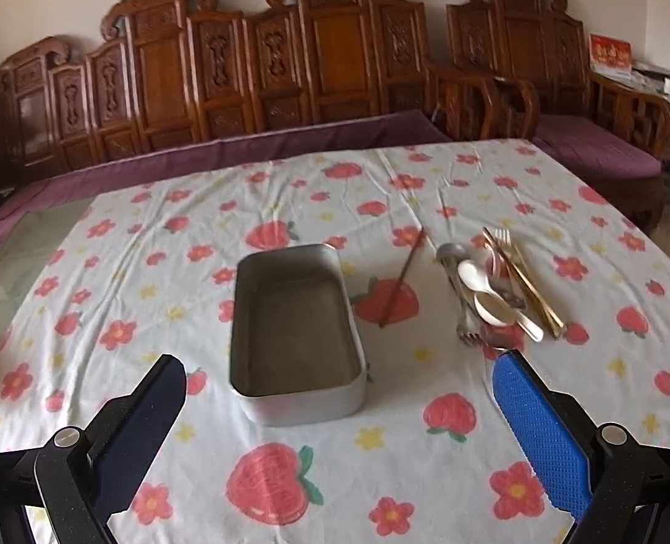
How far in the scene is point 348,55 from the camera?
4.162ft

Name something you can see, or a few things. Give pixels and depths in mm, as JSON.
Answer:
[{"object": "carved wooden sofa", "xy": [314, 76], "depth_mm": 1294}, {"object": "empty grey metal tin", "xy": [295, 331], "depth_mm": 427}, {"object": "flowered tablecloth", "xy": [314, 521], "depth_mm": 260}, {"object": "single brown chopstick", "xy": [401, 279], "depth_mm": 482}]

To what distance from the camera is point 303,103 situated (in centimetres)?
133.7

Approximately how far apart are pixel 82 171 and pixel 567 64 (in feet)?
7.111

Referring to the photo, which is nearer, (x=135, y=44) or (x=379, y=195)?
(x=379, y=195)

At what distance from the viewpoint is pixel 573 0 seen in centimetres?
115.9

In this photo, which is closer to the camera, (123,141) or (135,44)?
(135,44)

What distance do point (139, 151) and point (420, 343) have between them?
142.8cm

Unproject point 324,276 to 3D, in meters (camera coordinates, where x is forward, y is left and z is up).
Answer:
(0.485, 0.013, -0.006)

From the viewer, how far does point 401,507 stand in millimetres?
263

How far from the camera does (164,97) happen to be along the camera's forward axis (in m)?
1.279

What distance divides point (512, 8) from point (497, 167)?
3.499 feet

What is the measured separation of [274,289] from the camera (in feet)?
1.581

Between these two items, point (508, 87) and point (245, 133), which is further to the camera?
point (245, 133)

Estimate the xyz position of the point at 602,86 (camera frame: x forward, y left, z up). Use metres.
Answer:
(1.208, -1.172, 0.793)

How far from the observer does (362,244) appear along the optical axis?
0.546 metres

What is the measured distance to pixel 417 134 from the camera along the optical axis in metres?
1.178

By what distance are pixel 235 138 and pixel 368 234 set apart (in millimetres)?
965
